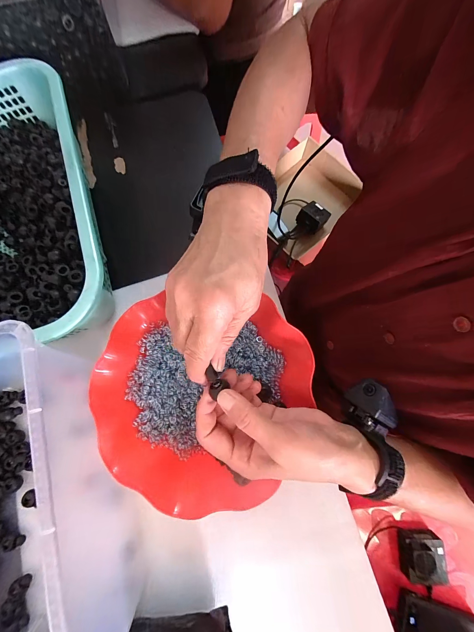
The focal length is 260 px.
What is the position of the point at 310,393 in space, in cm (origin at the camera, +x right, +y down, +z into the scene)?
(7.6, 8.0, 26.2)

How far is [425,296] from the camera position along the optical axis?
232 millimetres

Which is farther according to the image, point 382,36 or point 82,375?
point 82,375

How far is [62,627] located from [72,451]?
0.544 ft

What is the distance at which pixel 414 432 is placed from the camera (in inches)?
10.43

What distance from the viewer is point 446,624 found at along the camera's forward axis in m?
0.465

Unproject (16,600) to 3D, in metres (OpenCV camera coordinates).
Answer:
(-0.237, 0.305, 0.274)

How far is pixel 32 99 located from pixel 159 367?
1.362ft

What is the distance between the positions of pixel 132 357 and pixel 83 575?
20.9cm

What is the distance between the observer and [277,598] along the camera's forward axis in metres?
0.272

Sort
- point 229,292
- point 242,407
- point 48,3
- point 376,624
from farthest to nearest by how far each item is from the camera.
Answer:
point 48,3 → point 376,624 → point 242,407 → point 229,292

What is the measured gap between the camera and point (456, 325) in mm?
216

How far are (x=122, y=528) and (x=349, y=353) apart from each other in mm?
332

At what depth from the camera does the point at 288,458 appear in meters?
0.187

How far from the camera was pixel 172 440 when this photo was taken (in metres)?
0.284

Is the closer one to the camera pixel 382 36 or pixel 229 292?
pixel 229 292

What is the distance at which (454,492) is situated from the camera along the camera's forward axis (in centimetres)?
24.2

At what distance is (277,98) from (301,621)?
511mm

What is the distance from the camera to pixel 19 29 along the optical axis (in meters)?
0.338

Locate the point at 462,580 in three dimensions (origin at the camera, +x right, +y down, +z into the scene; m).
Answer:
(0.441, 0.518, 0.500)

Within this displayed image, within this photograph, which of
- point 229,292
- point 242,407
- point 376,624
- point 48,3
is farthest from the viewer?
point 48,3

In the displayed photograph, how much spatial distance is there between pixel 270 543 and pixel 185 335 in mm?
269

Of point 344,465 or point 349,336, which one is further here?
point 349,336
